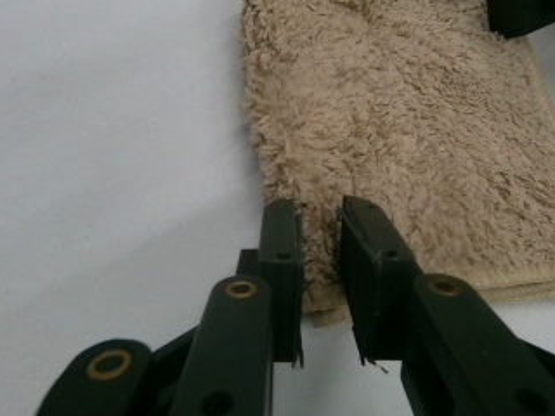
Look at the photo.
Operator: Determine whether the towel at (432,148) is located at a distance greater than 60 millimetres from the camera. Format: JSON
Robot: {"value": true}
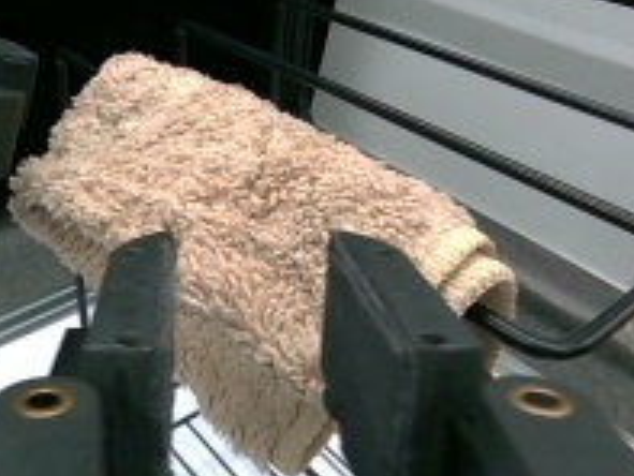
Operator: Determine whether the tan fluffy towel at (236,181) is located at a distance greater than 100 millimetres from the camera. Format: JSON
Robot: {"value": true}
